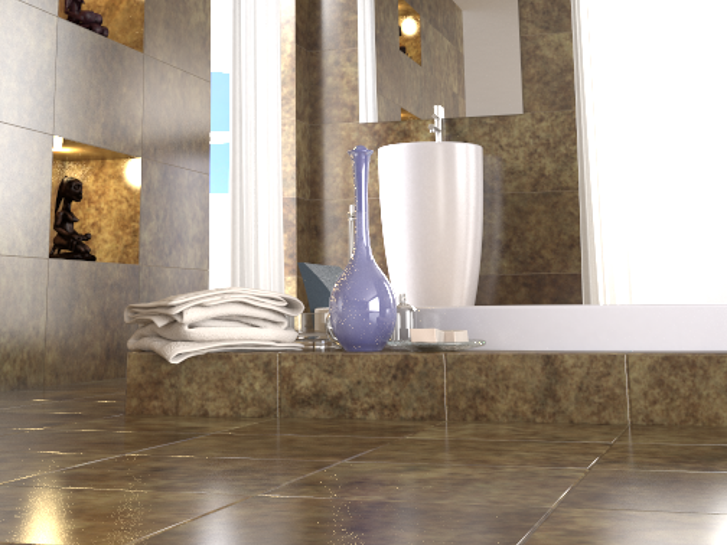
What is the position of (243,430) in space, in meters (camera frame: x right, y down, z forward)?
(-0.21, 0.27, 2.26)

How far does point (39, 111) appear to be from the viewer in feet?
11.6

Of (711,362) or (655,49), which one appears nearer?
(711,362)

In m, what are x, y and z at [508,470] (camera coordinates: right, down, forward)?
(0.18, 0.25, 1.68)

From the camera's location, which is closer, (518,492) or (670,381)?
(518,492)

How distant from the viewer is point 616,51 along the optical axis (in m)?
5.51

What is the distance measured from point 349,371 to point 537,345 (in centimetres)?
37

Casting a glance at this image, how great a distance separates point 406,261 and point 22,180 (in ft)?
7.25

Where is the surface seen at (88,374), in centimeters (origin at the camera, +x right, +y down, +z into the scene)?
(-83, 30, 385)

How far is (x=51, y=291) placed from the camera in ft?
11.9

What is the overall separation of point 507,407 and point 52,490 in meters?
1.09

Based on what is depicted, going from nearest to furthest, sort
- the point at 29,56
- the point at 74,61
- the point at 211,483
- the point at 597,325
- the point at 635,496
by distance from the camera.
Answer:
the point at 635,496 → the point at 211,483 → the point at 597,325 → the point at 29,56 → the point at 74,61

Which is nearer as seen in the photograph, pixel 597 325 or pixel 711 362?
pixel 711 362

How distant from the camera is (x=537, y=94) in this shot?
562 cm

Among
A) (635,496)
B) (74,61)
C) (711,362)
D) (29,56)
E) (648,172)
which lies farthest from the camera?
(648,172)

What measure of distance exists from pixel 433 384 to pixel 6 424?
0.80m

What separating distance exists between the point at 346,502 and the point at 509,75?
4.43m

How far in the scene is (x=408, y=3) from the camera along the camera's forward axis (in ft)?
19.0

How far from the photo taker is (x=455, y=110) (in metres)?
5.71

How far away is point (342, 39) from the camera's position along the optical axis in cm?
588

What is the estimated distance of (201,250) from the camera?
466 centimetres

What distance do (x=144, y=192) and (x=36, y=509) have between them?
2.91 metres

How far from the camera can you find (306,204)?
5.85 m
